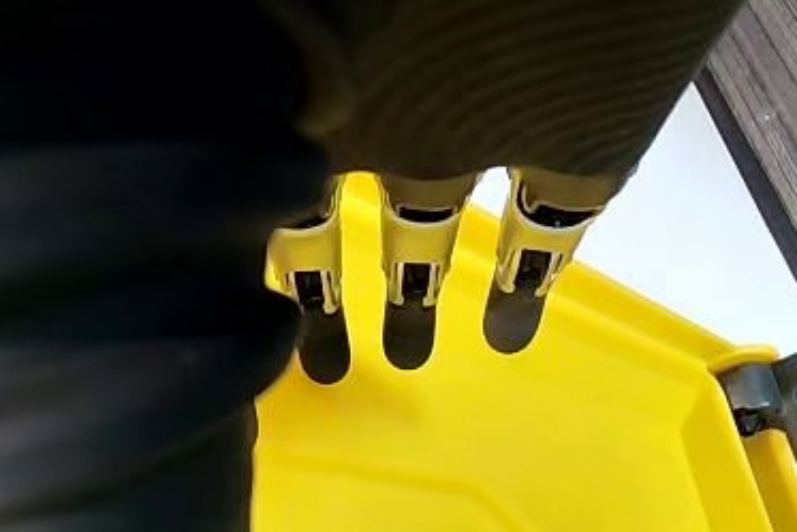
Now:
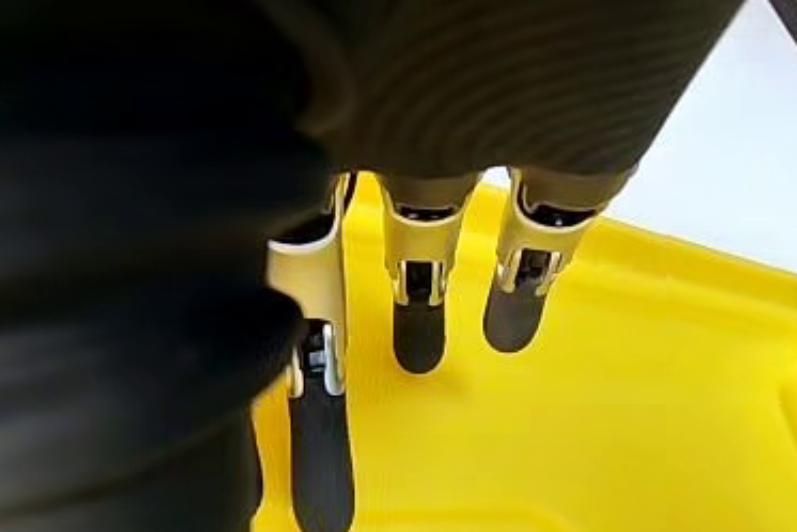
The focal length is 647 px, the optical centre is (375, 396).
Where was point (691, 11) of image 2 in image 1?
on the gripper
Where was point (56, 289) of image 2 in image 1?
on the gripper
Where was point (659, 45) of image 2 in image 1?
on the gripper
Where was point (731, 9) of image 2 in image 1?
on the gripper
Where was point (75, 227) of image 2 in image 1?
on the gripper
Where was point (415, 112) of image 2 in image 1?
on the gripper
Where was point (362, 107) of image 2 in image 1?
on the gripper
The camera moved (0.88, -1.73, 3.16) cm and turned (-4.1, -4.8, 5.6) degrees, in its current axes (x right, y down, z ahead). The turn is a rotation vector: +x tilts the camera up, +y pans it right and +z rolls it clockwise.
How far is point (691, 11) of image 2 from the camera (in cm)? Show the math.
Same point in image 1: it moves with the camera, so can't triangulate
Depth ≈ 6.2 cm
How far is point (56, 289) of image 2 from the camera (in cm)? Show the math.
Same point in image 1: it moves with the camera, so can't triangulate
Depth ≈ 4.3 cm
